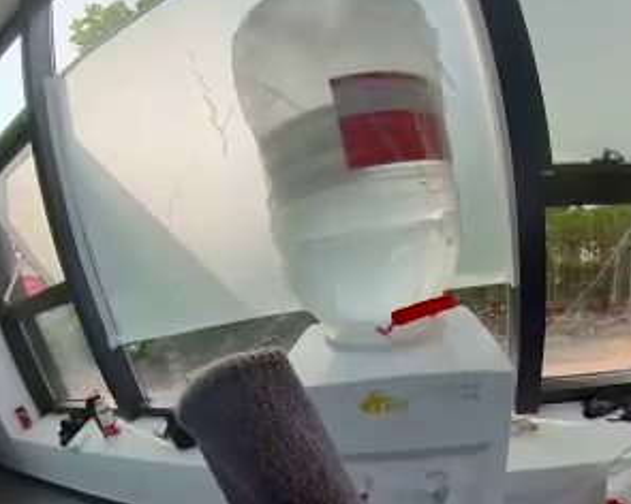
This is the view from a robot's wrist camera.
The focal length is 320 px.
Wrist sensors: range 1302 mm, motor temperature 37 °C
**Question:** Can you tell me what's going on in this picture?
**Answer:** A large clear water bottle sits upside down on a white water dispenser in front of dark-framed windows, with a fuzzy grey cylindrical object in the foreground.

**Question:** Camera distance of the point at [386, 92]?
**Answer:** Approximately 35.0 cm.

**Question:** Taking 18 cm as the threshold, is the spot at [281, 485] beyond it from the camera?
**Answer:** no

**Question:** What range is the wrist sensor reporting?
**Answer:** The wrist sensor reports a range of 1302 mm.

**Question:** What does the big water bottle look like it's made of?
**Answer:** Clear plastic

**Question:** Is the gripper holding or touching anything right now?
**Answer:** No gripper fingers are clearly visible, so I can't tell whether the fuzzy grey cylindrical thing in the foreground is being held.

